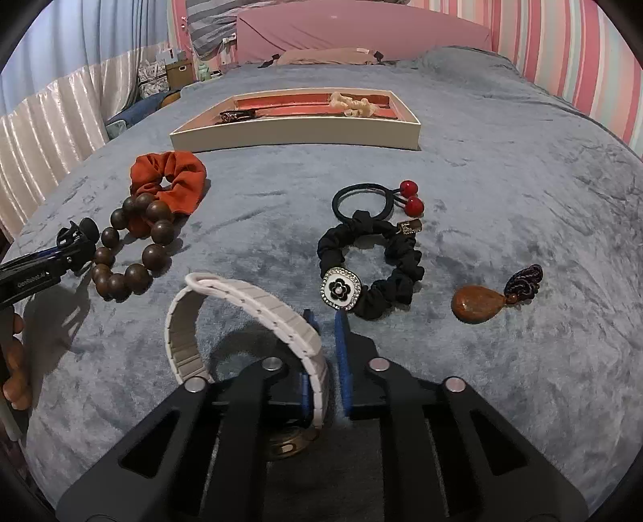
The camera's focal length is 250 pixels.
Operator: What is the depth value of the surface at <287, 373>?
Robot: ~74mm
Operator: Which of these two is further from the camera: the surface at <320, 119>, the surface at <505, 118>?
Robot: The surface at <505, 118>
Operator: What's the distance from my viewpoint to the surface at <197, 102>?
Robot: ~590mm
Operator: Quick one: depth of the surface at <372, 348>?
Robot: ~89mm
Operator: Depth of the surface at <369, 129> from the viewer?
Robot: ~255mm
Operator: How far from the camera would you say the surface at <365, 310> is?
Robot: ~129mm
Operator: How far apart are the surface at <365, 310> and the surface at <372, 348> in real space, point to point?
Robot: ~41mm
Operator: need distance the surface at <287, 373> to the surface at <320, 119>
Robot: ~262mm
